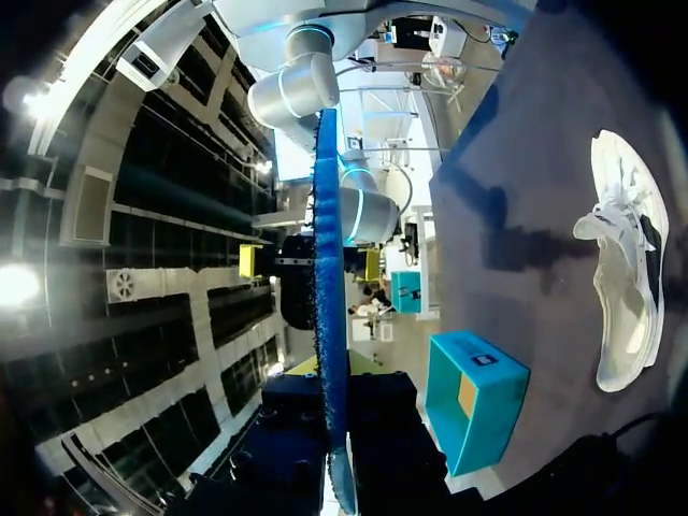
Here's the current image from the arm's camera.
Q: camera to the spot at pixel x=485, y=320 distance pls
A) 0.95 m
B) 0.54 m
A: B) 0.54 m
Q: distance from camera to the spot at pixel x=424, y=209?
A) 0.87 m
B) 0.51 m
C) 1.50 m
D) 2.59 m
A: C) 1.50 m
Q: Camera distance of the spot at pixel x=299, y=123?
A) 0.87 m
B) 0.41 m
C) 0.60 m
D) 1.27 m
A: B) 0.41 m
